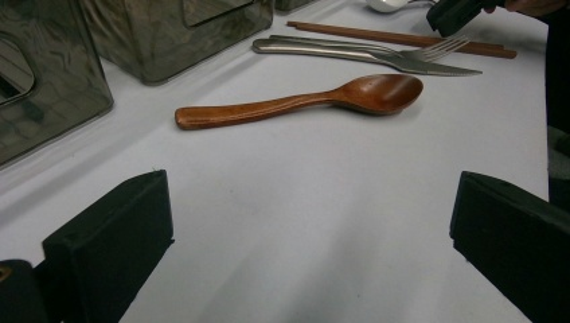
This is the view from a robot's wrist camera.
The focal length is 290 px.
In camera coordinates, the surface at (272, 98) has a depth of 22 cm.
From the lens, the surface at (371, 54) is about 27 cm away.
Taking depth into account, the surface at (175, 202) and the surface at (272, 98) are 11 cm apart.
